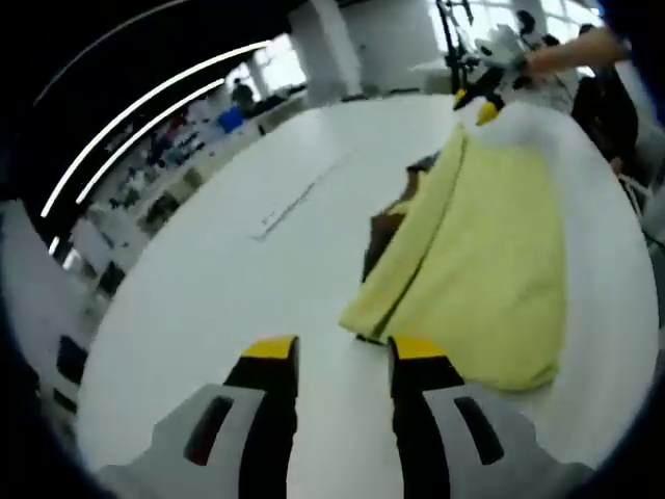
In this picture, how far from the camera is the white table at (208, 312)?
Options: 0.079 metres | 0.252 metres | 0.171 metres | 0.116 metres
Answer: 0.252 metres
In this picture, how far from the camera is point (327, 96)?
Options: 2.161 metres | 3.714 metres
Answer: 2.161 metres
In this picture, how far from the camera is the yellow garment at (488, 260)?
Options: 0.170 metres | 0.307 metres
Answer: 0.170 metres
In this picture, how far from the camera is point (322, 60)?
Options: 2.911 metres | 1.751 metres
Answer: 2.911 metres
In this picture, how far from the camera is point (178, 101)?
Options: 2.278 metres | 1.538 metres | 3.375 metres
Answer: 3.375 metres
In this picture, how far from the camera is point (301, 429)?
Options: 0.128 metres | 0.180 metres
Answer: 0.128 metres
